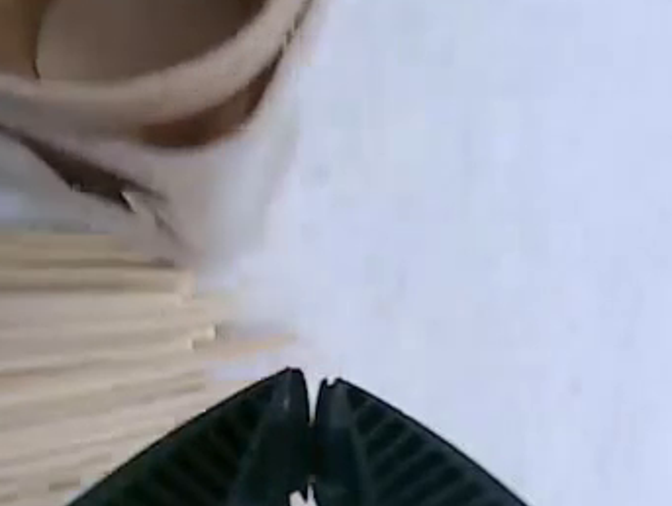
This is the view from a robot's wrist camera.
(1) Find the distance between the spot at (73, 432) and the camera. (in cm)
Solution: 28.9 centimeters
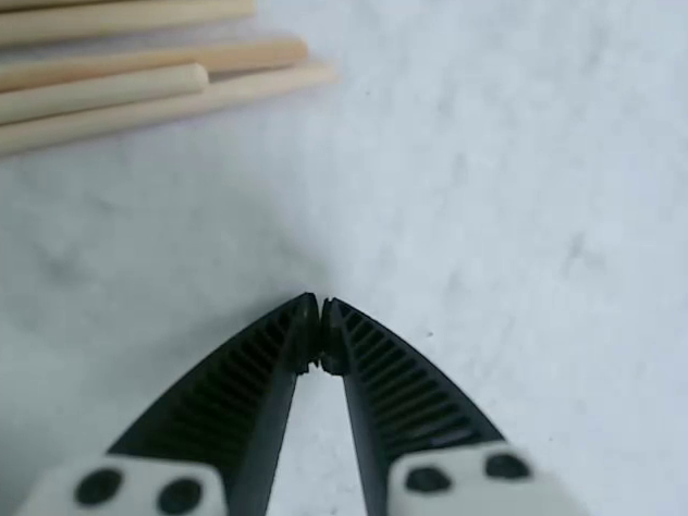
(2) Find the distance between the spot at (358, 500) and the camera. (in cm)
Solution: 16.2 centimeters
